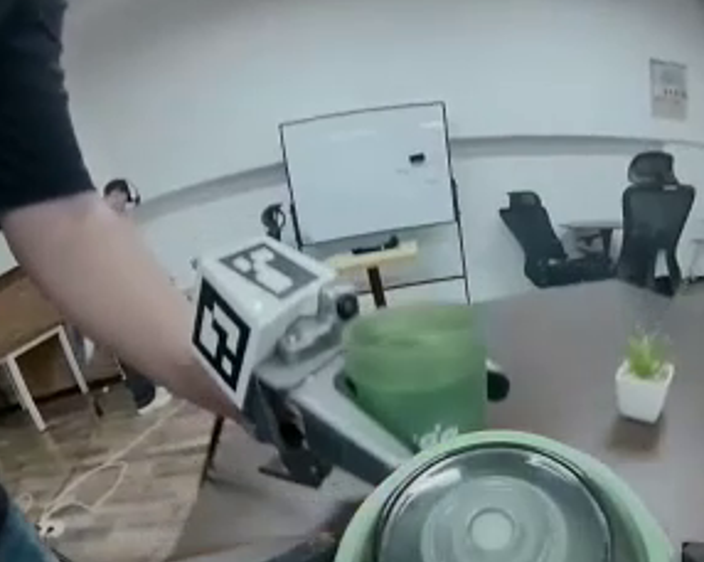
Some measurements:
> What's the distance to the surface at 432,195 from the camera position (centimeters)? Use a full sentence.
Relative to the camera, the surface at 432,195 sits at a depth of 295 centimeters.
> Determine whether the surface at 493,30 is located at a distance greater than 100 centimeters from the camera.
yes
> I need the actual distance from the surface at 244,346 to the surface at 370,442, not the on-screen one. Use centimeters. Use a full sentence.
The surface at 244,346 and the surface at 370,442 are 9 centimeters apart.
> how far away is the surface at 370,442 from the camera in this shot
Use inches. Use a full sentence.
From the lens, the surface at 370,442 is about 7 inches away.
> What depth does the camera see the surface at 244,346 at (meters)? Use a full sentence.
Relative to the camera, the surface at 244,346 sits at a depth of 0.23 meters.
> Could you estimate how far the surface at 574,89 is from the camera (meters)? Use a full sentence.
The camera sees the surface at 574,89 at a depth of 2.76 meters.
